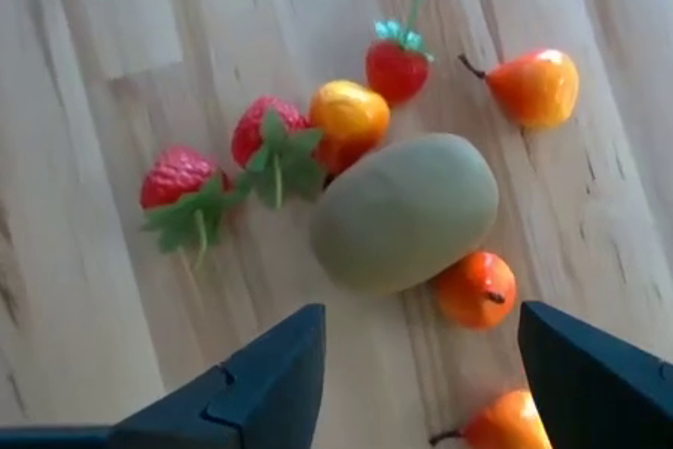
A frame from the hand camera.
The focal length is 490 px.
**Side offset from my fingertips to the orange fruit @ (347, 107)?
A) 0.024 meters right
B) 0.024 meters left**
B) 0.024 meters left

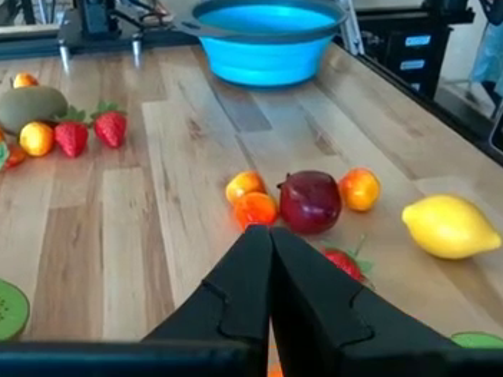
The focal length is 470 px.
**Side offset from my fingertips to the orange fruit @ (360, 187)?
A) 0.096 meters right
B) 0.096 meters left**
A) 0.096 meters right

